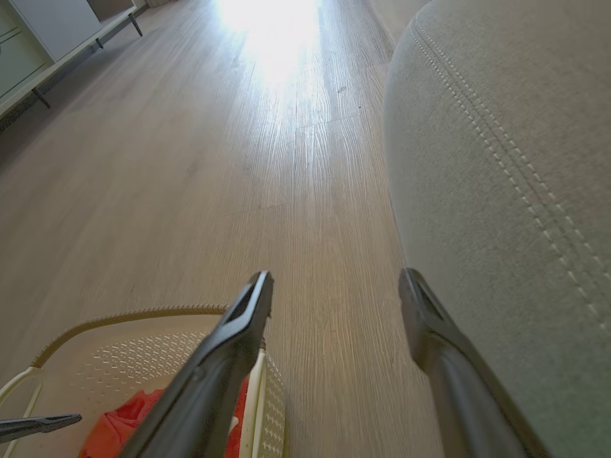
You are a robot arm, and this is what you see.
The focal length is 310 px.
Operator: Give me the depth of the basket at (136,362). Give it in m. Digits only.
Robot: 0.416
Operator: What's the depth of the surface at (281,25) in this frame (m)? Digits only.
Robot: 1.528
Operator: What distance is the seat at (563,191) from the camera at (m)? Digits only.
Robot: 0.121
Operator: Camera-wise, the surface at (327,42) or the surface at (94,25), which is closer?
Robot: surface at (327,42)
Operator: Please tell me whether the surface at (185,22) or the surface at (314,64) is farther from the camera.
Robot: surface at (185,22)
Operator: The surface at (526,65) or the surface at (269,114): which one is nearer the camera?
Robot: surface at (526,65)
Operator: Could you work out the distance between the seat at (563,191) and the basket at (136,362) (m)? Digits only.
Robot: 0.473
